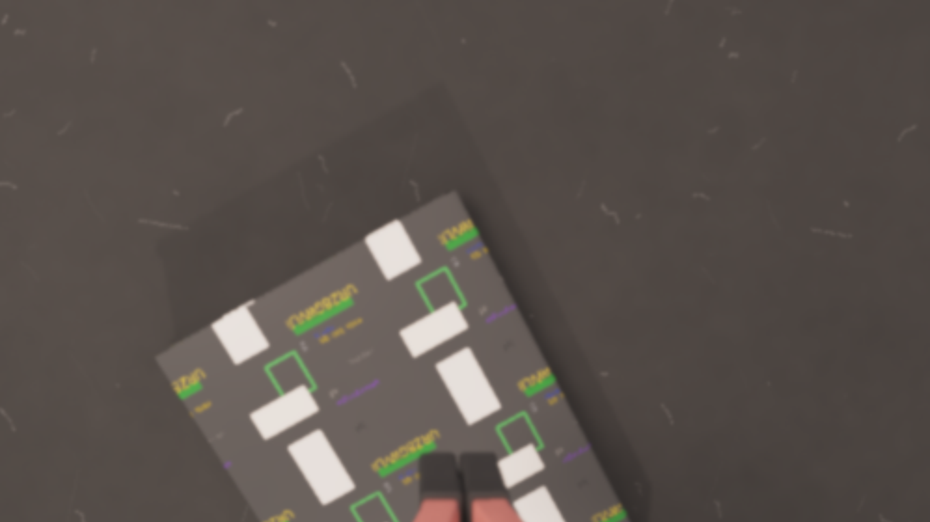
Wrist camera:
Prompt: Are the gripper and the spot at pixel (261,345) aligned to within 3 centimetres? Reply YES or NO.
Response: NO.

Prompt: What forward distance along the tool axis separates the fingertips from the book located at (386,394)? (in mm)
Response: 76 millimetres.

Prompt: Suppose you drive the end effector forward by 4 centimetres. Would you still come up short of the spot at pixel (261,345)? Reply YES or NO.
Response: YES.

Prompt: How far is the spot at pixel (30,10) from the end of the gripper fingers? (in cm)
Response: 21.4 centimetres.

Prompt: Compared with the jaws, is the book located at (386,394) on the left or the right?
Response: Left.

